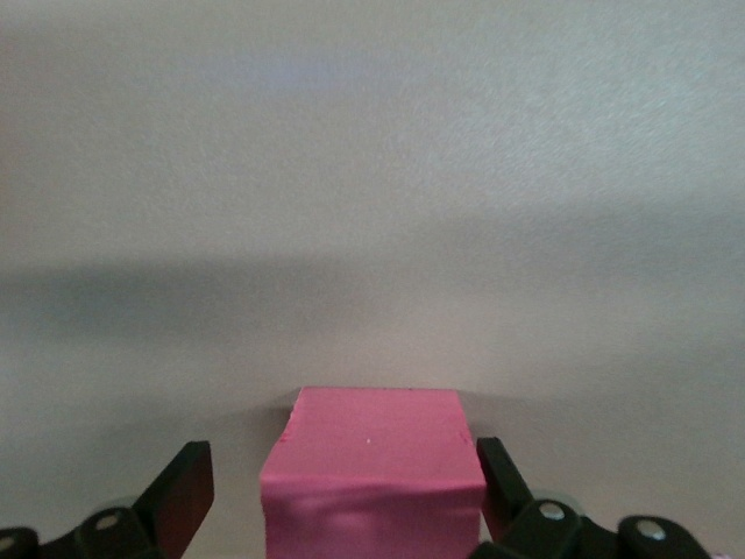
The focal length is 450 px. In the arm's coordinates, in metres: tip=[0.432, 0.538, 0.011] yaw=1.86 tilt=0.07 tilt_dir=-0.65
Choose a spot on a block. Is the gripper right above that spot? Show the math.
Block: at (373, 466)
Going straight down, the gripper lands at: (345, 445)
Error right in the picture ≈ 0.012 m
Error up in the picture ≈ 0.016 m (measured parallel to the ground, though from here the point appears below the landing spot)
Picture right, in the arm's axes = (cos(yaw), sin(yaw)) = (cos(1.86), sin(1.86)) = (-0.285, 0.958)
Picture up, in the arm's axes = (-sin(yaw), cos(yaw)) = (-0.958, -0.285)
Move = error right × picture right + error up × picture up = 0.012 × (-0.285, 0.958) + 0.016 × (-0.958, -0.285) = (-0.019, 0.007) m
New position = tip + move = (0.432, 0.538) + (-0.019, 0.007) = (0.413, 0.545) m
Length of the move = √((-0.019)² + 0.007²) = 0.02025 m
Lined up (within 0.02 m)? 0.02025 ≥ 0.02, so no
